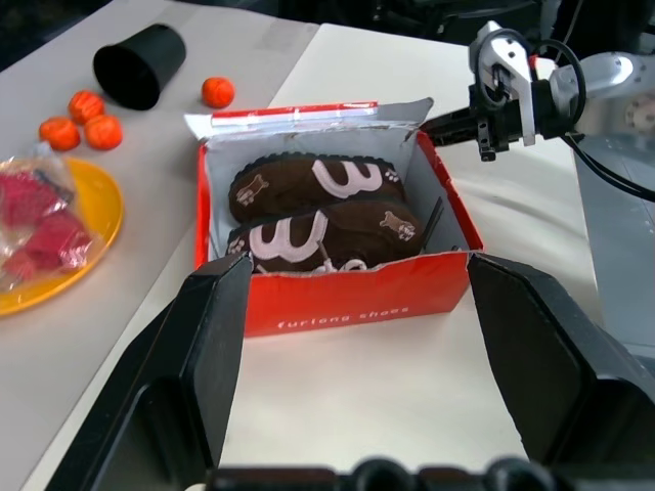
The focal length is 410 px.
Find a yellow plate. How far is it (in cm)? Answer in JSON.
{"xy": [98, 193], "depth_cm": 39.9}
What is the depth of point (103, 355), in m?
0.309
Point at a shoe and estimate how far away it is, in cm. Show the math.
Position in the image: (288, 183)
Edges: (229, 193), (395, 169)
Size in the image = √((395 - 229)² + (193 - 169)²) = 168 px
Actual size ≈ 15.1 cm
Distance from the camera = focal length · actual size / size in the image = 410 · 15.1 / 168 = 36.9 cm
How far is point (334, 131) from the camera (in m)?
0.363
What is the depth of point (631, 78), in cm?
31.1
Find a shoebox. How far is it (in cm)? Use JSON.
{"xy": [426, 283], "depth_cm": 29.4}
